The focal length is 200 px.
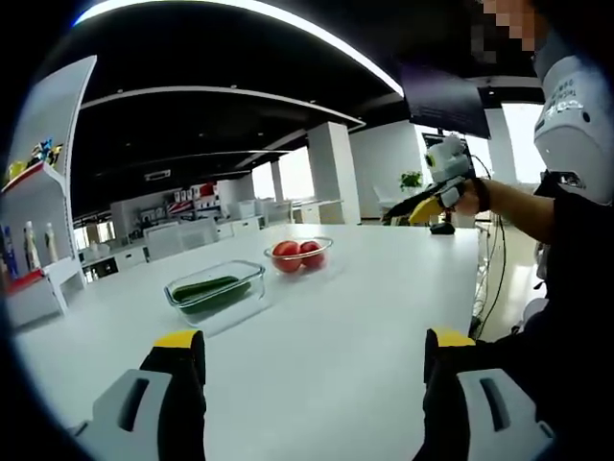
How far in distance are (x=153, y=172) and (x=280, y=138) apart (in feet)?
13.742

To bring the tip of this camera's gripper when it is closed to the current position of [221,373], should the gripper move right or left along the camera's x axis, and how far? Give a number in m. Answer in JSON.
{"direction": "left", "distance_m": 0.111}

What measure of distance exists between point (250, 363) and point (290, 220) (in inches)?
112.73

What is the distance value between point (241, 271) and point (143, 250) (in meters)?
2.117

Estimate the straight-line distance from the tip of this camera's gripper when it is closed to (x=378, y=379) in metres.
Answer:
0.126

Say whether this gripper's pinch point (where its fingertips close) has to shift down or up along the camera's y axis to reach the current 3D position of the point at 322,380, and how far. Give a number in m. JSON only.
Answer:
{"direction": "down", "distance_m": 0.105}

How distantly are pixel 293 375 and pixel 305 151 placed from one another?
5.808 m

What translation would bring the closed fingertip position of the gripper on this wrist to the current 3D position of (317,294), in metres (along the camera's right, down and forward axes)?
(0.009, 0.065, 0.249)

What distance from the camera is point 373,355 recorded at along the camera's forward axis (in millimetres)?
197

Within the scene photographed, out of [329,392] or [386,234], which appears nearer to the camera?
[329,392]

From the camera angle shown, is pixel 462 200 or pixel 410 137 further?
pixel 410 137

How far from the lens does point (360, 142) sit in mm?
4901

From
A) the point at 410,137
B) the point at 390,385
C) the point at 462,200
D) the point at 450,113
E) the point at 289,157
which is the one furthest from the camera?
the point at 289,157

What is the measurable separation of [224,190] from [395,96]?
5.588 m

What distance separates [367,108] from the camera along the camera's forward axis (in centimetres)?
376.2

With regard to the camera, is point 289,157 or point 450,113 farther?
point 289,157

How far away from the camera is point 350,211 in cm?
449.9

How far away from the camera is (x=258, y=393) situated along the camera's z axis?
159mm

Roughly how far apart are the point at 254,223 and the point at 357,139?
382.7cm

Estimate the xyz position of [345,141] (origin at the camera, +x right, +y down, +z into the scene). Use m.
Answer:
(0.759, -2.158, 4.402)

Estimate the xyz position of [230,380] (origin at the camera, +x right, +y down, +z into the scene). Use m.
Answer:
(-0.096, 0.170, 0.174)

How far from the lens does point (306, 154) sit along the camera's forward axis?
5441 mm

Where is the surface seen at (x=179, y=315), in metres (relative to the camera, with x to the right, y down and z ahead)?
(-0.271, 0.166, 0.321)

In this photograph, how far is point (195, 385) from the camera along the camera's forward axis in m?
0.054

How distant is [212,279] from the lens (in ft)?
1.275

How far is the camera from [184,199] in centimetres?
586.1

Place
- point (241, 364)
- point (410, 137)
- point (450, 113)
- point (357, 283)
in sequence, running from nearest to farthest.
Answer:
point (241, 364) < point (357, 283) < point (450, 113) < point (410, 137)
